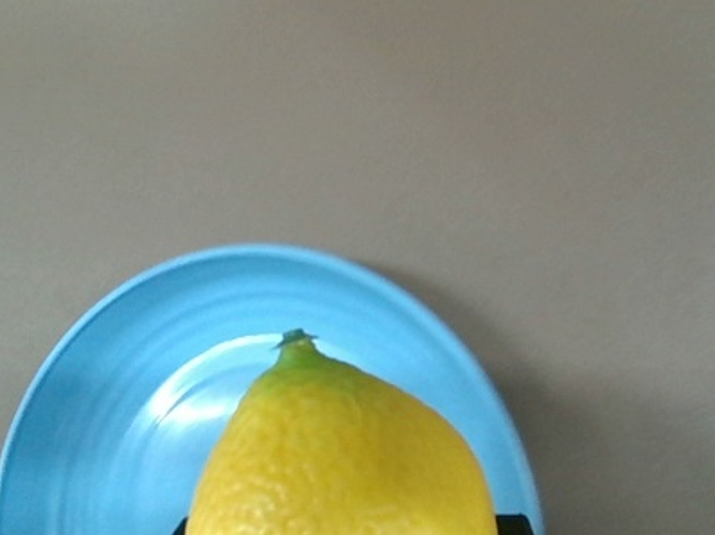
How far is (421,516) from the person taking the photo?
0.12 metres

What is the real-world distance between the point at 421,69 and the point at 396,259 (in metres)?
0.07

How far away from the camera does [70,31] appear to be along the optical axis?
311mm

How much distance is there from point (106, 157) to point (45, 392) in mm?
98

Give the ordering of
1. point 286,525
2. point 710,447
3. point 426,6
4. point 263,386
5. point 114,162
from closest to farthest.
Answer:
point 286,525 < point 263,386 < point 710,447 < point 426,6 < point 114,162

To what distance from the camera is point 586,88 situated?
229 millimetres

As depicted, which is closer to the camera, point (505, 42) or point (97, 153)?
point (505, 42)

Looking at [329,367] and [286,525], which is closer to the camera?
[286,525]

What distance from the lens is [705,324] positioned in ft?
0.68

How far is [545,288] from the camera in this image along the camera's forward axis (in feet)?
0.74

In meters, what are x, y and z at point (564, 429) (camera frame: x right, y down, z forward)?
(0.066, 0.052, 0.217)

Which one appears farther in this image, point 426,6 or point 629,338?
point 426,6

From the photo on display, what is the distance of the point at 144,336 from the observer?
0.26 m

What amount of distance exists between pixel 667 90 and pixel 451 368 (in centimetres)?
11.4

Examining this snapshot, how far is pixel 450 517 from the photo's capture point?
11.9cm

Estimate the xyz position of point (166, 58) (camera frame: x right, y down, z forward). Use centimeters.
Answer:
(-7.8, -8.5, 29.1)

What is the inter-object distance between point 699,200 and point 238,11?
0.19m

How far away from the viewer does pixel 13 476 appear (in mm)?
258

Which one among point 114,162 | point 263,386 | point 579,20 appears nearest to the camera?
point 263,386

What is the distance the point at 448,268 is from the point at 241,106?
0.346 ft

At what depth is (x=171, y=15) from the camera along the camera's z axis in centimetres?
29.3

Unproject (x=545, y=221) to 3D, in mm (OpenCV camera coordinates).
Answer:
(62, -15, 228)
